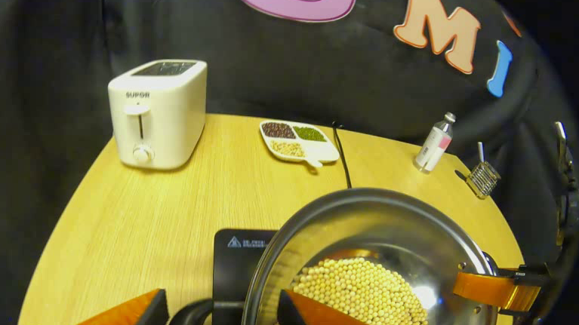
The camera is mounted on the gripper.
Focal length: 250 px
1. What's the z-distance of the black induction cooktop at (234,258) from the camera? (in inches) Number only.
7.1
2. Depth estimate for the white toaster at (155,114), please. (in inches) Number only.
10.3
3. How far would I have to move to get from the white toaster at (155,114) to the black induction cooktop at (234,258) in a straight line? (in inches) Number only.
8.6
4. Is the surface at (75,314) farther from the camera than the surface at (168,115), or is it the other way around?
surface at (168,115)
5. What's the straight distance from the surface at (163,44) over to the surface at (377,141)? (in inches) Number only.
23.1
